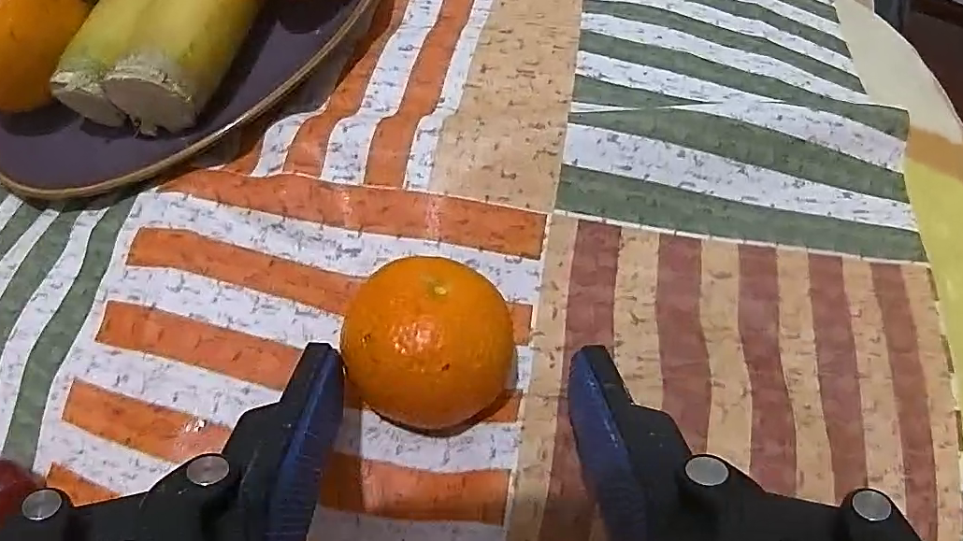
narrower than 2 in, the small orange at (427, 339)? Yes
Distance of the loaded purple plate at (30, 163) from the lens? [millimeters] 176 mm
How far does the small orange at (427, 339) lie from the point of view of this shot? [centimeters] 11.1 cm
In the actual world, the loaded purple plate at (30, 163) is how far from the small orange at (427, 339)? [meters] 0.174 m
